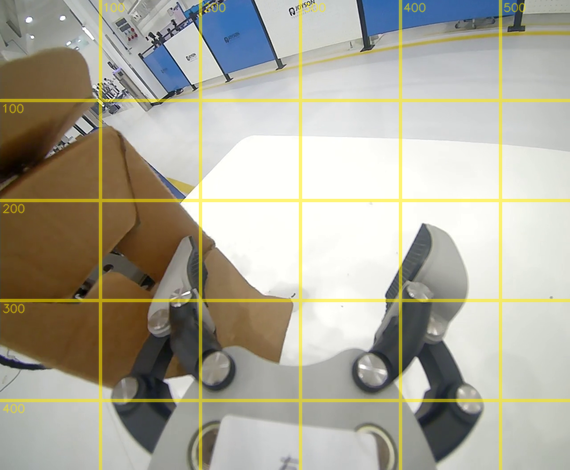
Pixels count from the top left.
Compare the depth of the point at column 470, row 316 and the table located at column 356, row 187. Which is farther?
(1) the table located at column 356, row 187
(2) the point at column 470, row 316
1

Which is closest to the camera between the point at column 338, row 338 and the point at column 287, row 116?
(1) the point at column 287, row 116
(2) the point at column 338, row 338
2

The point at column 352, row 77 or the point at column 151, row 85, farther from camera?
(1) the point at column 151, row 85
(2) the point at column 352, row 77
1

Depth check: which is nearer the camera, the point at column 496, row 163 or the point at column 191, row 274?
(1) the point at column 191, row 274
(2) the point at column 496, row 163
1

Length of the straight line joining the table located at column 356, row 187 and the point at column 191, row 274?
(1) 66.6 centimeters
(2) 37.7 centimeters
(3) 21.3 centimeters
2

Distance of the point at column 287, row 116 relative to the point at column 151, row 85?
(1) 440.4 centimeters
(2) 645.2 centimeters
1

